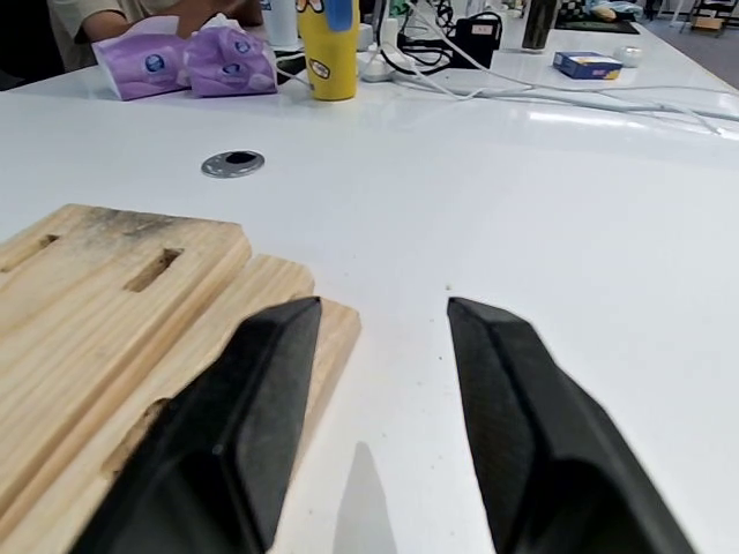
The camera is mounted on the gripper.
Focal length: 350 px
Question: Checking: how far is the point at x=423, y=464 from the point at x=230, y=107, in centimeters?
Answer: approx. 52.5 centimeters

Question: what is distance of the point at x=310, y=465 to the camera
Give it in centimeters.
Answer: approx. 13.8 centimeters

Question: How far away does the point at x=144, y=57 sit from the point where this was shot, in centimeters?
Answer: approx. 50.5 centimeters

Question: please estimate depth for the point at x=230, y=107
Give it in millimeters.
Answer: approx. 487 millimeters

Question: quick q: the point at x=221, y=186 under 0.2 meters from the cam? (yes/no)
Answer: no

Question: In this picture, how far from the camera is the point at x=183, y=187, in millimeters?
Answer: approx. 311 millimeters

